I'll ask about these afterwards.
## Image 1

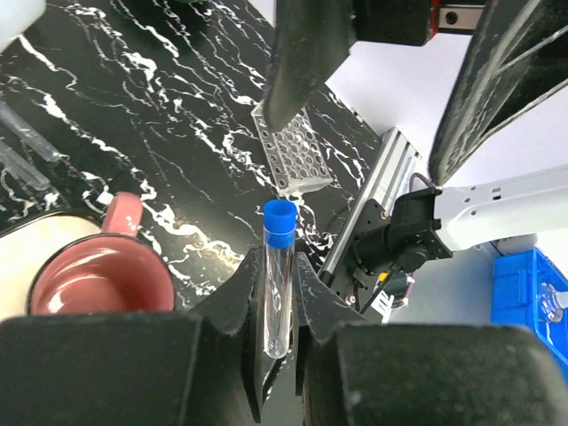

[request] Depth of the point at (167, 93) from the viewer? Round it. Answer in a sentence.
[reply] The point at (167, 93) sits 17 inches from the camera.
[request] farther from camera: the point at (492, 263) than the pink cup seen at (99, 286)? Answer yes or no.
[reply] yes
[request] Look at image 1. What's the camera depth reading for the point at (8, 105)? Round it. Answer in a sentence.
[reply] The point at (8, 105) lies at roughly 13 inches from the camera.
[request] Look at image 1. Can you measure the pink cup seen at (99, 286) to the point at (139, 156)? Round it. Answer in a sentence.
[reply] In the real scene, the pink cup seen at (99, 286) and the point at (139, 156) are separated by 7 inches, point to point.
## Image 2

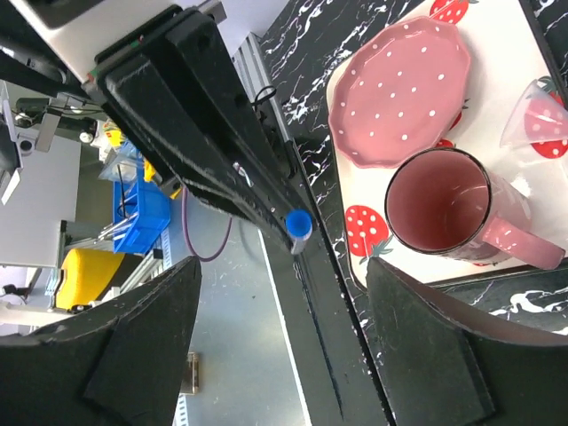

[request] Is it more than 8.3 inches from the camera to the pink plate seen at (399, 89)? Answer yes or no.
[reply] yes
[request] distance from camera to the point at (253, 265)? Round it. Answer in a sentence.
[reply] The distance between the camera and the point at (253, 265) comes out to 24 inches.
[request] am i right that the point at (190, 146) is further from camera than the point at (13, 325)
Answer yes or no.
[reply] no
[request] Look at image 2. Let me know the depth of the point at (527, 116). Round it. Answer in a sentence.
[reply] The distance between the lens and the point at (527, 116) is 13 inches.
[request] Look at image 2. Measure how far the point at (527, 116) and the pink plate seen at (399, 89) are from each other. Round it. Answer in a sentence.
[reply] The vector from the point at (527, 116) to the pink plate seen at (399, 89) has a length of 6 inches.
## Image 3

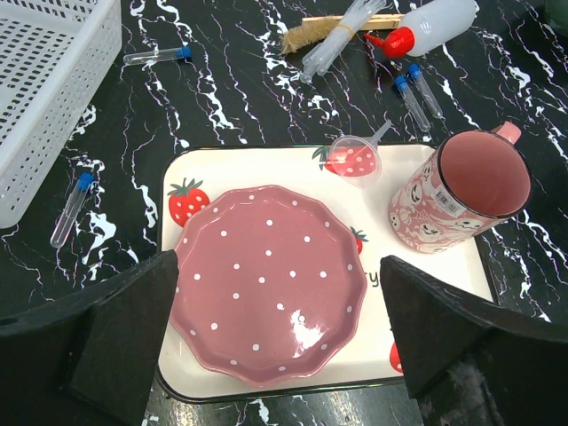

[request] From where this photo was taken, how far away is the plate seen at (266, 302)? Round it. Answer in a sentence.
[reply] The camera sees the plate seen at (266, 302) at a depth of 13 inches.
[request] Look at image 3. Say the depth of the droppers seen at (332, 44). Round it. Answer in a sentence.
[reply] From the lens, the droppers seen at (332, 44) are about 18 inches away.
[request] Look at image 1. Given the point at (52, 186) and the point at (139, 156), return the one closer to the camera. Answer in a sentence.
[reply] Of the point at (52, 186) and the point at (139, 156), the one in front from the camera's view is the point at (52, 186).
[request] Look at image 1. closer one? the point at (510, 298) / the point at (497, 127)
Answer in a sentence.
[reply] Of the point at (497, 127) and the point at (510, 298), the one nearer the lens is the point at (497, 127).
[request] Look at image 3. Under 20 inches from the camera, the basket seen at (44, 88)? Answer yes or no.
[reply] yes
